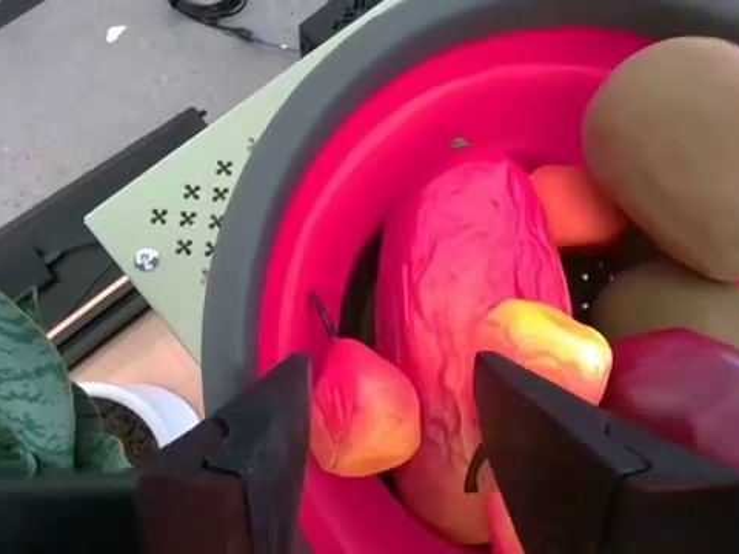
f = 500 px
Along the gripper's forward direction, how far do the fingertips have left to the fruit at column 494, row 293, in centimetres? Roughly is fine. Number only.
3
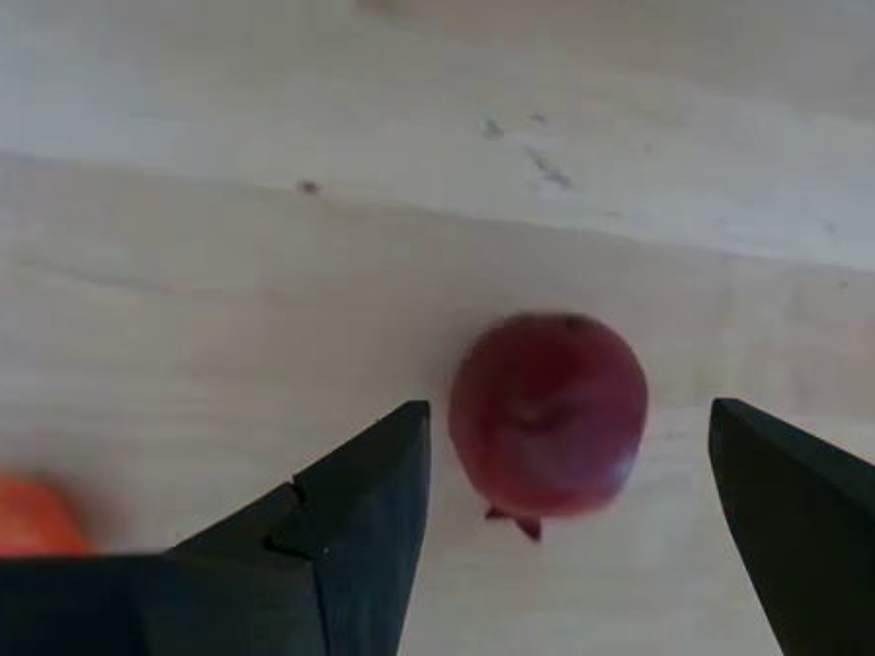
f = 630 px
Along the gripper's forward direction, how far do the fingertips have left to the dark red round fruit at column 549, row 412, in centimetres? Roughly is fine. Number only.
2
